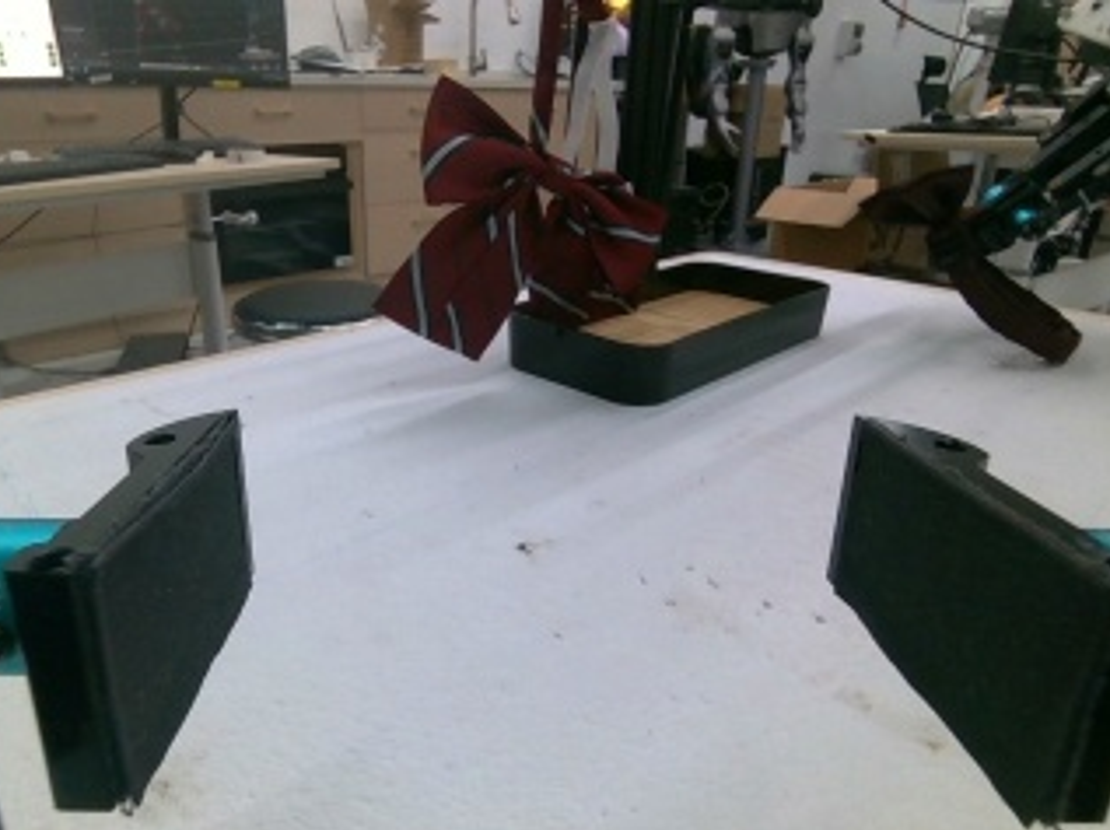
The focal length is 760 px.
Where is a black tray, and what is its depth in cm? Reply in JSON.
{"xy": [639, 376], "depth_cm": 35.4}
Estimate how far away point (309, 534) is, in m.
0.255
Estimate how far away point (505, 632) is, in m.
0.209
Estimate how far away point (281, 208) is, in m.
2.701
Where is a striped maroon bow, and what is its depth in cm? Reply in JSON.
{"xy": [572, 253], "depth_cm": 36.3}
